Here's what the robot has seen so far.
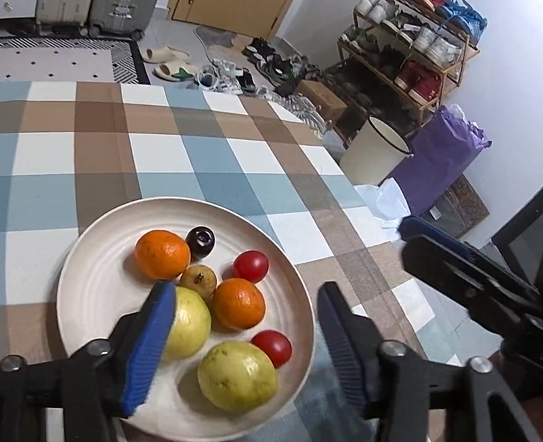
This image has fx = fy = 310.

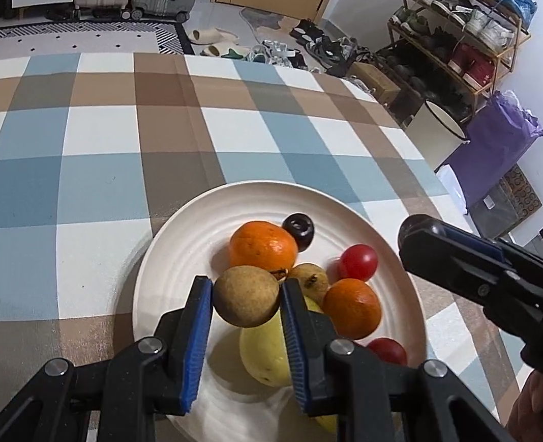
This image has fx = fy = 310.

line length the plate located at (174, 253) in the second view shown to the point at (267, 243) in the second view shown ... 6.8 centimetres
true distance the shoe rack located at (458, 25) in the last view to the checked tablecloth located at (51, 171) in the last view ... 195.7 centimetres
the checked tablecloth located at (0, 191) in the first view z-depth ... 24.6 centimetres
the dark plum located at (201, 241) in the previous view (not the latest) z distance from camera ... 30.5 centimetres
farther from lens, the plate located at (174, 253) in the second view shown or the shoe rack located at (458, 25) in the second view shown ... The shoe rack
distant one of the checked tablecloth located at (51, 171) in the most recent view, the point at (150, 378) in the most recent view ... The checked tablecloth located at (51, 171) in the most recent view
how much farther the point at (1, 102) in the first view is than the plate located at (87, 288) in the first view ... 6.8 centimetres
